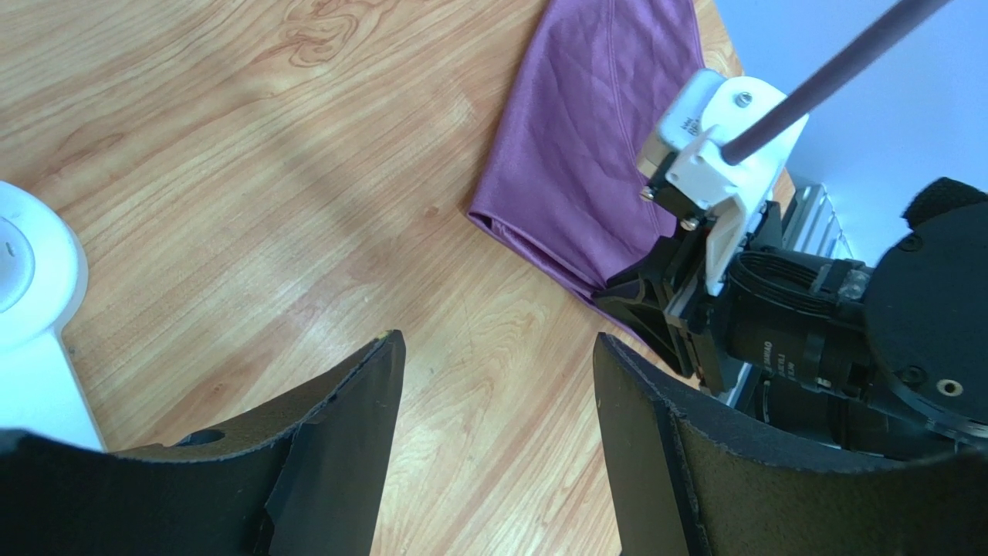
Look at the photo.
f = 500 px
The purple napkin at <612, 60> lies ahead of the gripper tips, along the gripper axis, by 30 centimetres.
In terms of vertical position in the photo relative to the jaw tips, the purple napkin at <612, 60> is further up.
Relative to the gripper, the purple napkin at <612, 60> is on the right.
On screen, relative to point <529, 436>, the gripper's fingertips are higher.
